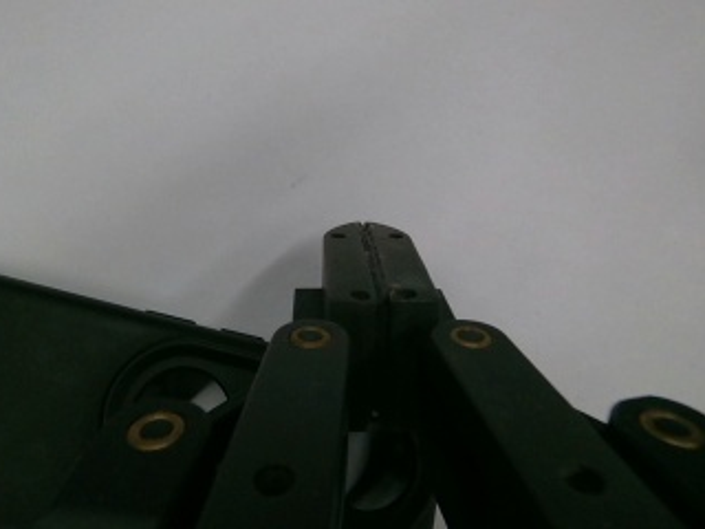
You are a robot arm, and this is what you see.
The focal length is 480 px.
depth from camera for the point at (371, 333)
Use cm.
The point at (371, 333) sits about 7 centimetres away.

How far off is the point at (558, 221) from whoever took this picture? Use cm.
That's 13 centimetres.

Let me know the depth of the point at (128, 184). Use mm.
114 millimetres.

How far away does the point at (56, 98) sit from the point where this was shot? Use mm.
118 millimetres.

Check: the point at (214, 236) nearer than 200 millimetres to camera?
Yes

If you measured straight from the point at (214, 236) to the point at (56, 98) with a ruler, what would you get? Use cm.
approx 6 centimetres

